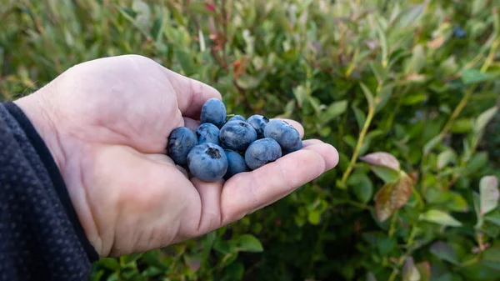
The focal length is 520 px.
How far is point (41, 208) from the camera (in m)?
0.171
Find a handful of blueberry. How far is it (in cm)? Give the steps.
Location: (231, 143)
Opposite edges: (167, 148), (299, 137)
Span in pixels = sqrt((299 - 167)^2 + (148 - 137)^2) = 132 px
Physical span ≈ 5.7 cm
Distance from the camera = focal length * physical span / span in pixels = 520 * 5.7 / 132 = 22.5 cm
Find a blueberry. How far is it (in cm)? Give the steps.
Location: (207, 162)
Opposite edges: (189, 153), (226, 171)
Span in pixels = sqrt((226 - 189)^2 + (171 - 153)^2) = 41 px
Physical span ≈ 1.7 cm
Distance from the camera = focal length * physical span / span in pixels = 520 * 1.7 / 41 = 21.6 cm
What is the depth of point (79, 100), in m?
0.203
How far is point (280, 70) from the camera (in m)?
0.308
